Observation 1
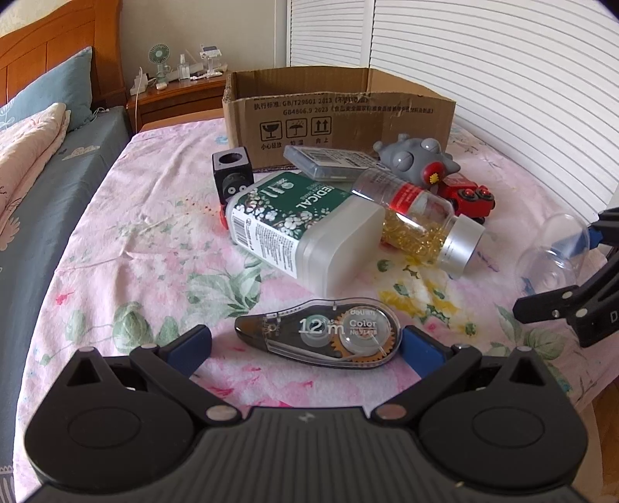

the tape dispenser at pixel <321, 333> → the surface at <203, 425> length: 93 millimetres
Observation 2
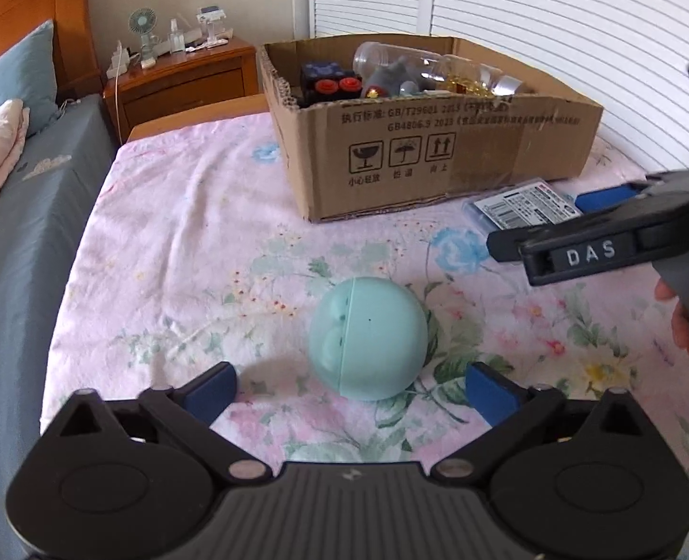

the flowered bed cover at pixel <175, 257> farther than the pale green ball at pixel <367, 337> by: 63 millimetres
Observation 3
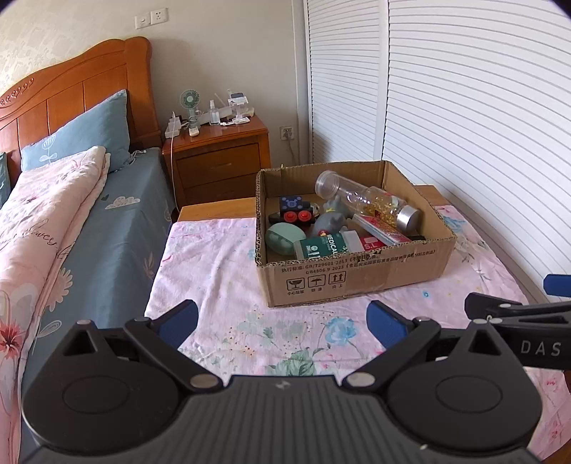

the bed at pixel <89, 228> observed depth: 657 millimetres
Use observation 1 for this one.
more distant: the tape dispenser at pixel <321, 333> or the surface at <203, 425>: The tape dispenser at pixel <321, 333>
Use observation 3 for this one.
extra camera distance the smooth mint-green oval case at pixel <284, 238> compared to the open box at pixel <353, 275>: 65 millimetres
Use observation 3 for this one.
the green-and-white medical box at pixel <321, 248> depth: 324 millimetres
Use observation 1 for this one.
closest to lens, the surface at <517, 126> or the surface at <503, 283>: The surface at <503, 283>
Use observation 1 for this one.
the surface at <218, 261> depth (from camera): 193 millimetres
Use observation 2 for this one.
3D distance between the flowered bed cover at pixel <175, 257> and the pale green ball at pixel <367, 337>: 136 millimetres
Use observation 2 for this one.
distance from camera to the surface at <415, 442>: 133 millimetres
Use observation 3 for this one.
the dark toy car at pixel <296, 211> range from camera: 398 millimetres
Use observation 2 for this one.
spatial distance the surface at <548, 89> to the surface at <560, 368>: 263 millimetres
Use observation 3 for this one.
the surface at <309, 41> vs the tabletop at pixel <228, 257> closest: The tabletop at pixel <228, 257>
